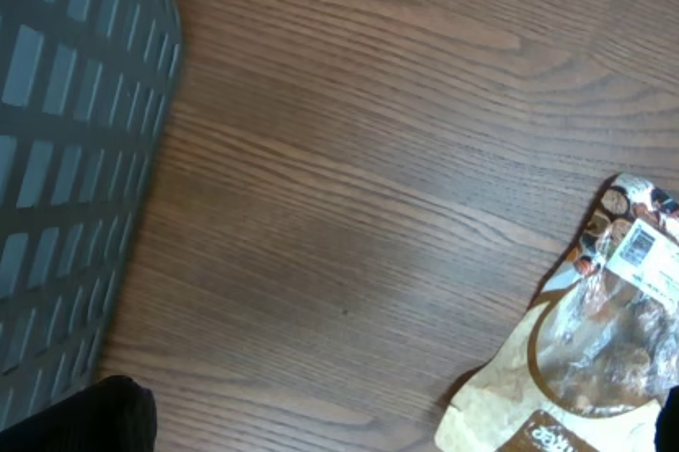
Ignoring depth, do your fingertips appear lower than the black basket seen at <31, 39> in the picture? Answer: Yes.
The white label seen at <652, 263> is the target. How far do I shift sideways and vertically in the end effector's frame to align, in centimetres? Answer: To line the gripper up with the white label seen at <652, 263> in its own frame, it should move 16.3 cm to the right and 10.4 cm down.
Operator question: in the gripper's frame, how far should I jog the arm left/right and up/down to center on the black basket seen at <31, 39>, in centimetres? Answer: It's 12.7 cm to the left and 4.9 cm up.
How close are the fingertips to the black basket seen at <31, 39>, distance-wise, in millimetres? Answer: That's about 180 mm.
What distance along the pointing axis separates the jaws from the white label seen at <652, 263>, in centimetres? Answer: That'd be 22.8 cm.
